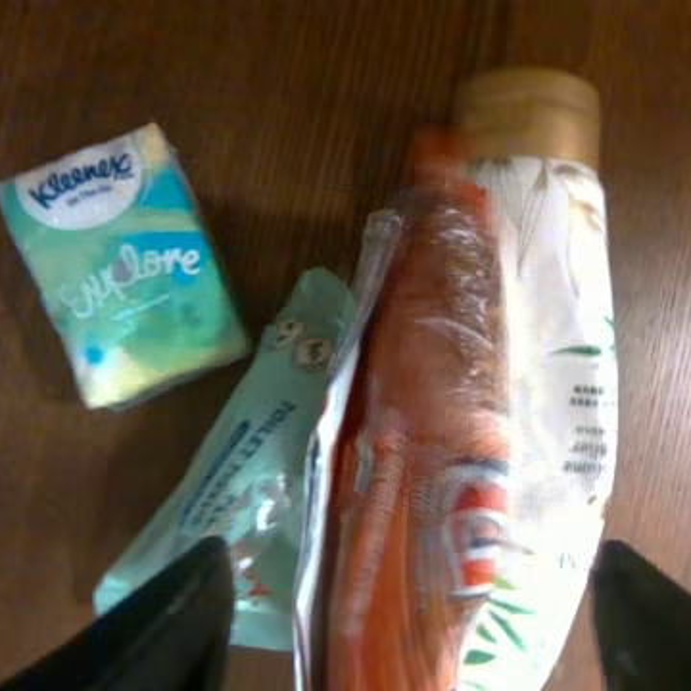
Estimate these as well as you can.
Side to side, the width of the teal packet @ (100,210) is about 5.3 cm.
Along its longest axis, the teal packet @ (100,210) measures 8.0 cm.
